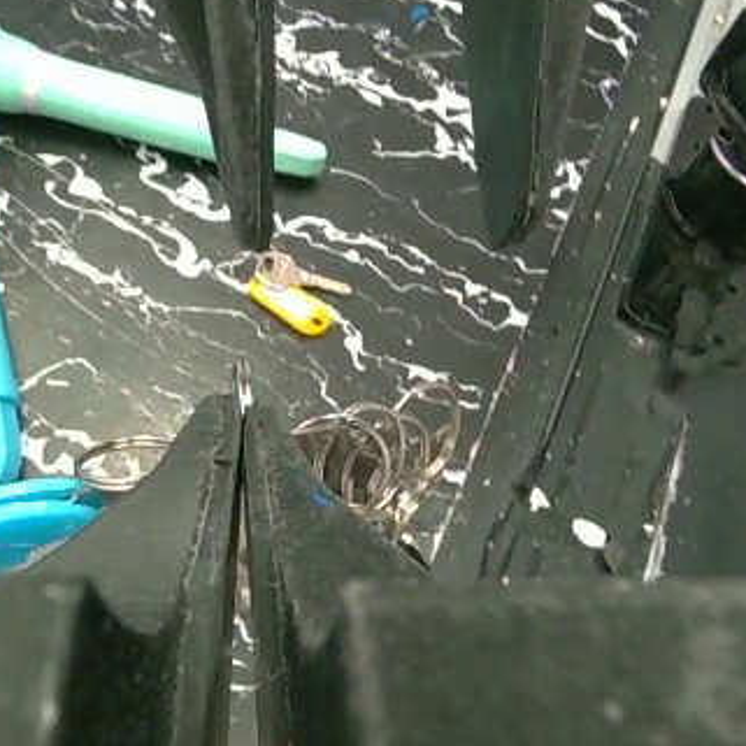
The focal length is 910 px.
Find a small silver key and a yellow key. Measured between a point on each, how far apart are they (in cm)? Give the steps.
Small silver key: pixel (277, 268), depth ≈ 49.9 cm
Yellow key: pixel (303, 312), depth ≈ 48.4 cm
Gap across the image ≈ 2.7 cm
Depth gap = 49.9 − 48.4 = 1.5 cm
Straight-line distance = √(gap across the image² + depth gap²) = √(2.7² + 1.5²) = 3.1 cm
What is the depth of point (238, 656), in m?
0.089
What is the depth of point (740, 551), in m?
0.445
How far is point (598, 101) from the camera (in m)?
0.606
